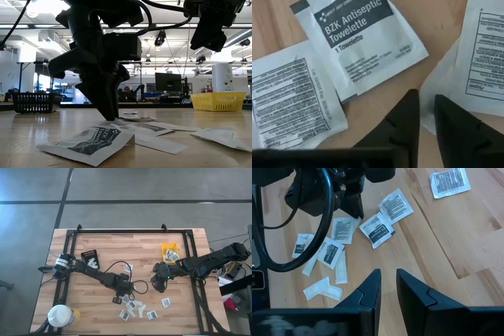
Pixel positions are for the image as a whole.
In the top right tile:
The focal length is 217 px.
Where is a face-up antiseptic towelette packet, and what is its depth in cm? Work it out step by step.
Pixel: (359, 28)
Edge pixels: (319, 52), (396, 9)
Apparent size = √((396 - 319)² + (52 - 9)²) = 88 px
Actual size ≈ 4.2 cm
Depth = focal length × actual size / apparent size = 217 × 4.2 / 88 = 10.4 cm
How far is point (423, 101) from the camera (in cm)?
10.5
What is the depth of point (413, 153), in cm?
7.2
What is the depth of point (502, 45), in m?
0.10
